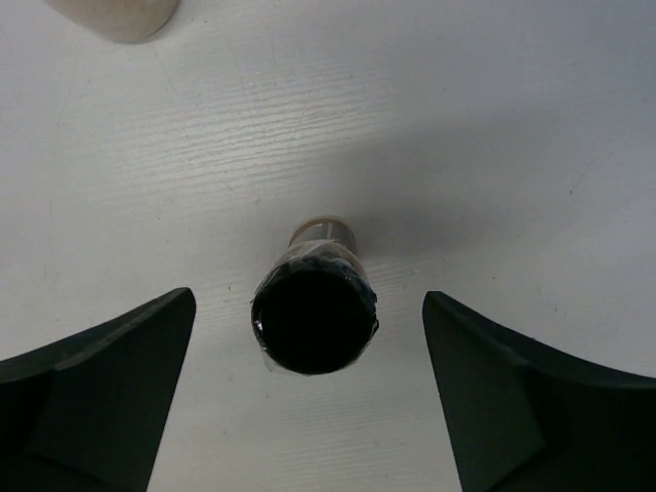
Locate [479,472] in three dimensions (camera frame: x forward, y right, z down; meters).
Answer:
(0.099, 0.039, 0.055)

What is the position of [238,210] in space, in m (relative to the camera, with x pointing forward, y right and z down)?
(0.224, -0.047, -0.023)

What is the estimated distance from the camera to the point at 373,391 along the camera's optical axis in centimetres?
24.8

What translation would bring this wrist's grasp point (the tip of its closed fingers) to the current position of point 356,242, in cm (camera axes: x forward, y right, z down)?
(7.7, 2.4, -2.3)

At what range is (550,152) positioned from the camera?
21.3 centimetres

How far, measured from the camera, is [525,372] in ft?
0.252

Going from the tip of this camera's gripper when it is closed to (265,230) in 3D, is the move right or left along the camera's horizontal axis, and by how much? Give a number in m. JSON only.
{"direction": "left", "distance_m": 0.027}

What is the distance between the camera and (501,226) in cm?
22.3

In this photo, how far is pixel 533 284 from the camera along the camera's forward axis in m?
0.231

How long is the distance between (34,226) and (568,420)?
0.267 metres

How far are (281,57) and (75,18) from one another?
93 mm

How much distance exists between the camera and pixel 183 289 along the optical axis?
14.5cm

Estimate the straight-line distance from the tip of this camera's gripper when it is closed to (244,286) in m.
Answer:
0.094

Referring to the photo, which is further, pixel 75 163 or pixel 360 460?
pixel 360 460

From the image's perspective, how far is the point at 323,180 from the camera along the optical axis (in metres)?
0.219

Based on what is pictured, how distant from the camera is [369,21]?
0.200m

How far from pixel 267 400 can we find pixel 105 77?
0.206m

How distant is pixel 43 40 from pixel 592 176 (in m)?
0.300

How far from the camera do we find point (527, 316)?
0.235 metres

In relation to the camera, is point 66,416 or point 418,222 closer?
point 66,416

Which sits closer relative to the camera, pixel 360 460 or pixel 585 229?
pixel 585 229

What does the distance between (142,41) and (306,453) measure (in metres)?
0.260

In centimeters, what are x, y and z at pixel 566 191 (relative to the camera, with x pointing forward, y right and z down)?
(21.8, 13.3, -3.4)

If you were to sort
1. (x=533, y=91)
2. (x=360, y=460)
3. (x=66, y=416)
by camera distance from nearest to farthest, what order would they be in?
(x=66, y=416) → (x=533, y=91) → (x=360, y=460)

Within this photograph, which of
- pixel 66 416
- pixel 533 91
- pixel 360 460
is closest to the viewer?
pixel 66 416

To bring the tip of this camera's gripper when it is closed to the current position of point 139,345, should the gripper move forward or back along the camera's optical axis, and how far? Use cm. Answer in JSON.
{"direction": "back", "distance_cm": 4.2}
